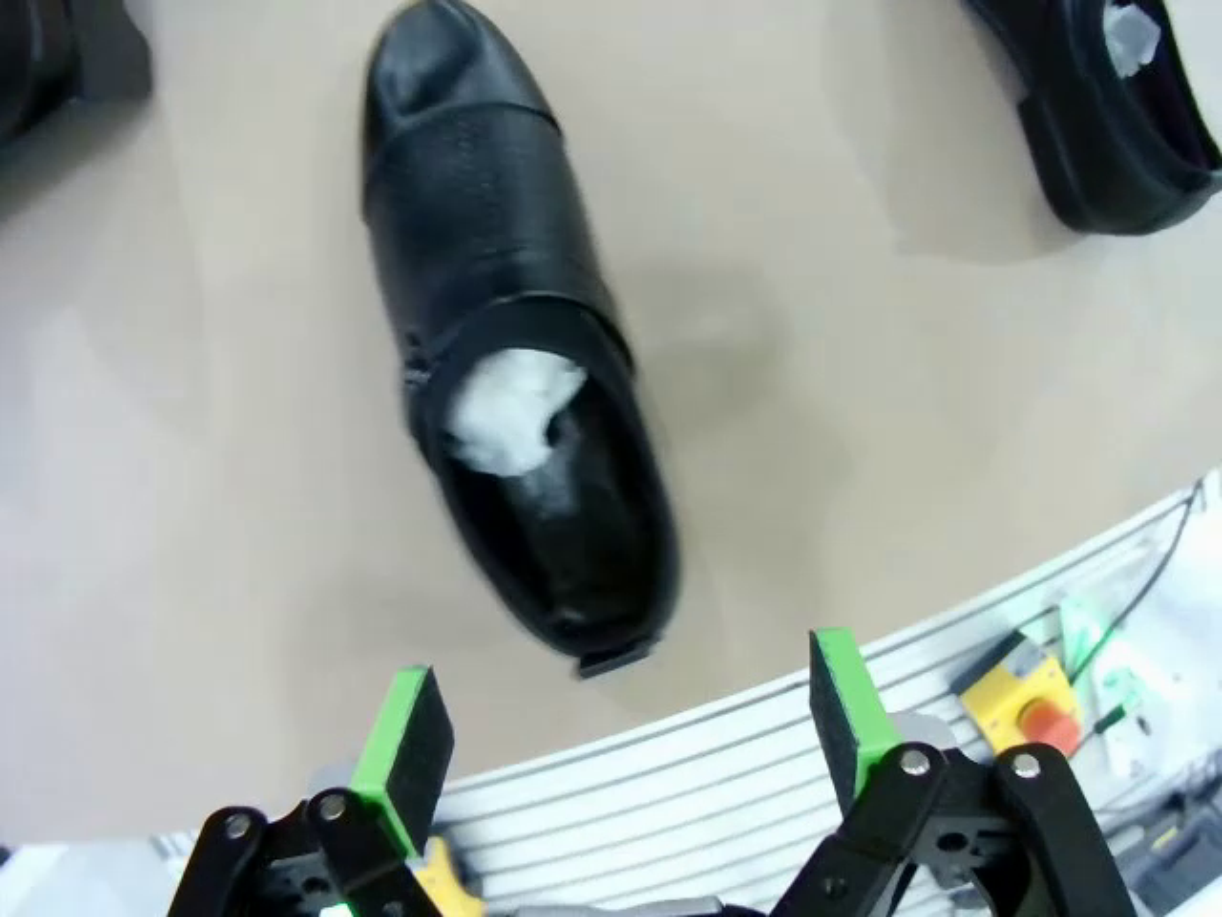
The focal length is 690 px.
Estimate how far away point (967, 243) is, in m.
0.288
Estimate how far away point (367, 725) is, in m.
0.321
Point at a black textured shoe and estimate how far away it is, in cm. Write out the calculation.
Pixel: (485, 258)
Endpoints: (405, 364), (613, 309)
Span in the image = √((613 − 405)² + (364 − 309)²) = 215 px
Physical span ≈ 7.1 cm
Distance = focal length × physical span ÷ span in the image = 690 × 7.1 ÷ 215 = 22.8 cm
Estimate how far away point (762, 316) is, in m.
0.291
